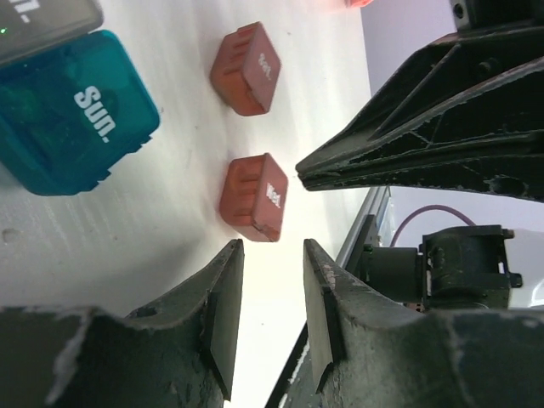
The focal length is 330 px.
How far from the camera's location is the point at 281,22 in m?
0.24

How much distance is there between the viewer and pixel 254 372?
0.605 feet

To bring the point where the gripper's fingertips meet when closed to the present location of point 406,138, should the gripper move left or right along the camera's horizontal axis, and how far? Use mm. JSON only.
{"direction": "right", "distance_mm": 47}

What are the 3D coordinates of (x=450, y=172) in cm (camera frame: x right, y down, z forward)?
(5.9, -1.0, 11.3)

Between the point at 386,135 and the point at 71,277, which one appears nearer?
the point at 71,277

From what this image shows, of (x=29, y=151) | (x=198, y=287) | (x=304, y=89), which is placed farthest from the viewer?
(x=304, y=89)

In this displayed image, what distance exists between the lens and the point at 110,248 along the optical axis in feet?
0.35

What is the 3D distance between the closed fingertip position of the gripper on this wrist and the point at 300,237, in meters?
0.11

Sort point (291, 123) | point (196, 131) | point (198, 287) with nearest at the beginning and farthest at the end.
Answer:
1. point (198, 287)
2. point (196, 131)
3. point (291, 123)

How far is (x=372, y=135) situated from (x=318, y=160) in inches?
0.99

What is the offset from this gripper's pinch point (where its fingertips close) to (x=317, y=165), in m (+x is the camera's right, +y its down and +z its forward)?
(0.019, -0.035, -0.009)

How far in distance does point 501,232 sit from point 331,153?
26.0cm

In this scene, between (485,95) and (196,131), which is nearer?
(485,95)

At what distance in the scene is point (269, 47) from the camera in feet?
0.54

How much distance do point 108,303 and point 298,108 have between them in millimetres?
200

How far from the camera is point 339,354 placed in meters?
0.07

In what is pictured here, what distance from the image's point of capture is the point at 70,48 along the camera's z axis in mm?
76

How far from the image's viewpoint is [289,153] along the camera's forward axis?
0.789 ft

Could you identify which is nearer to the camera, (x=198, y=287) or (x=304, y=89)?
(x=198, y=287)

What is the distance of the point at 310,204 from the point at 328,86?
0.442 ft

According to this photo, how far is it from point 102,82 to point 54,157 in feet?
0.08

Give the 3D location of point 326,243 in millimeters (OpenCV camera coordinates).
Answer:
(46, 37, 308)

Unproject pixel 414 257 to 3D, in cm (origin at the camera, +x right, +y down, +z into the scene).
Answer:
(14.8, 5.9, 35.6)

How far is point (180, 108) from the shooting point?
0.462 ft

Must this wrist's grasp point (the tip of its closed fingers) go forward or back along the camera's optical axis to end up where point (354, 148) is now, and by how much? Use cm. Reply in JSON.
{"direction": "back", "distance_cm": 1.8}

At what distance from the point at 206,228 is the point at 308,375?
0.16 metres

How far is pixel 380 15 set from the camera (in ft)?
1.78
